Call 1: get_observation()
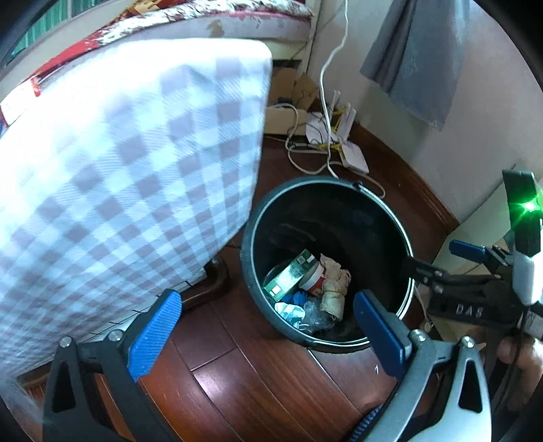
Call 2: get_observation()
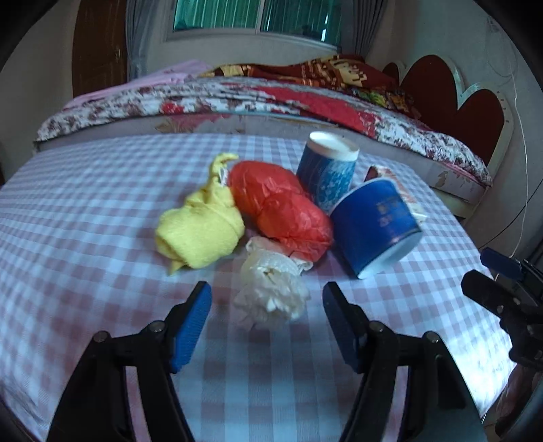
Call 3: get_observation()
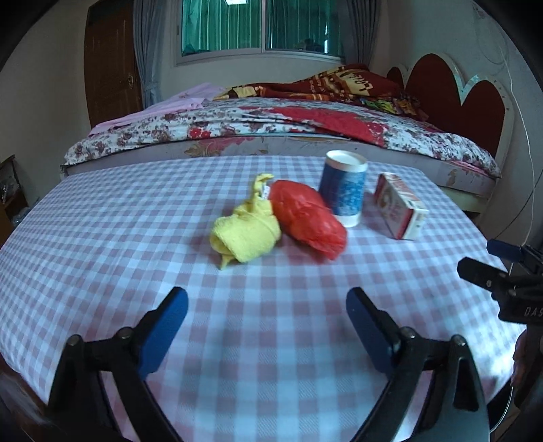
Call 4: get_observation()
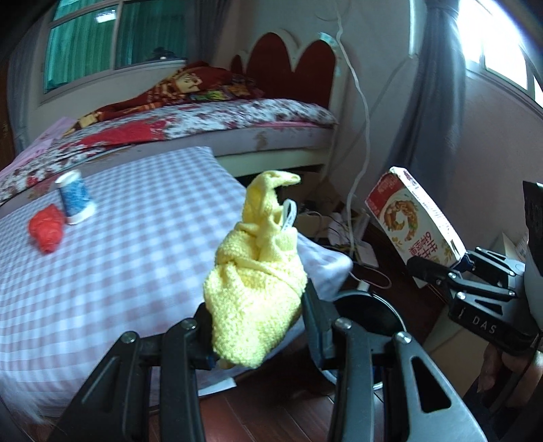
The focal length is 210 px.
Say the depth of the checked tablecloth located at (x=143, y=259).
about 0.223 metres

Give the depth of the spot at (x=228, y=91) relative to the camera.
about 1.183 metres

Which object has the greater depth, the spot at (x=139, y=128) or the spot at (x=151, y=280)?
the spot at (x=139, y=128)

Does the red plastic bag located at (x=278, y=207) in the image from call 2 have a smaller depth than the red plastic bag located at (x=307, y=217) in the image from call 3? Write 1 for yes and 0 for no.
1

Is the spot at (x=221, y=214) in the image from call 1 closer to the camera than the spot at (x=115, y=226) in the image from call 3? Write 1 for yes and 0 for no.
1

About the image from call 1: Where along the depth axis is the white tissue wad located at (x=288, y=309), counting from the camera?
about 0.352 metres

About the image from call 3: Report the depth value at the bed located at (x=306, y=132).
about 0.489 metres

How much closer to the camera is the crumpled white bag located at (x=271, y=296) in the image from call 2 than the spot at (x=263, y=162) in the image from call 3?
0.322 metres

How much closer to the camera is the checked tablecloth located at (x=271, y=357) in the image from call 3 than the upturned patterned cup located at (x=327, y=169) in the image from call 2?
0.040 metres

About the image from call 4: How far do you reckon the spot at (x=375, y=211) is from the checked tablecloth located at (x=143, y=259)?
about 0.271 metres

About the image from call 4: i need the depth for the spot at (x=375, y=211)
about 0.192 metres

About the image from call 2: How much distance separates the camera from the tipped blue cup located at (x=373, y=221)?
about 0.135 metres

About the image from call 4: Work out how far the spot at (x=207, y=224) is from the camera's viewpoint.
about 0.279 metres

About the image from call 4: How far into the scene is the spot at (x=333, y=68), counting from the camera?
about 0.768 metres

